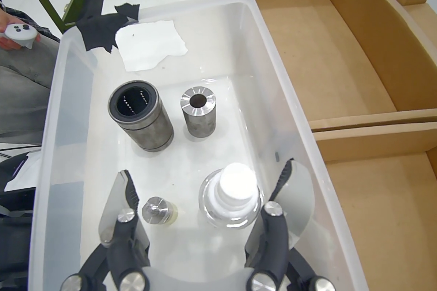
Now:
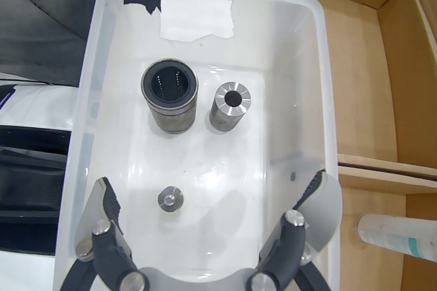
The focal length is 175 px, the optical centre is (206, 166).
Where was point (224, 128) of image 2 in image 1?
[203, 133]
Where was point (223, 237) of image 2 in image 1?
[227, 246]
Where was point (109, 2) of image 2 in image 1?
[74, 52]
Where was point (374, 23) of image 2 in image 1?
[327, 5]
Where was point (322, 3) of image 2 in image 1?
[271, 5]
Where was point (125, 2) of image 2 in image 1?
[87, 49]
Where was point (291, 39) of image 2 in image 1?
[240, 36]
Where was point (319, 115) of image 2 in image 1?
[277, 85]
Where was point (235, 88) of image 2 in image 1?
[199, 91]
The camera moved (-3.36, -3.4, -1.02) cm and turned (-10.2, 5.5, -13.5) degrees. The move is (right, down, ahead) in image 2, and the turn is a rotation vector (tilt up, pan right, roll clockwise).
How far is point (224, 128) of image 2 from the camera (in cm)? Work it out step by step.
In image 1: (203, 133)
Lens distortion: small
Without the rotation = (203, 133) rotated by (10.2, -5.5, 13.5) degrees = (198, 97)
Shift in y = 97 - 128 = -31 px
Pixels from centre = 97 - 166 = -69 px
Depth = (focal length × move down - pixels from centre × move ahead) / shift = (175 × (-3.4) - (-69) × (-1.02)) / (-31) = (-595 - 70.38) / (-31) = -665.38 / (-31) = 21.5 cm
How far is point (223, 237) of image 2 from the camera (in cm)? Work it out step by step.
In image 1: (227, 246)
Lens distortion: small
Without the rotation = (227, 246) rotated by (10.2, -5.5, 13.5) degrees = (195, 211)
Shift in x = 195 - 223 = -28 px
Pixels from centre = 195 - 206 = -11 px
Depth = (focal length × move right - pixels from centre × move ahead) / shift = (175 × (-3.36) - (-11) × (-1.02)) / (-28) = (-588 - 11.22) / (-28) = -599.22 / (-28) = 21.4 cm
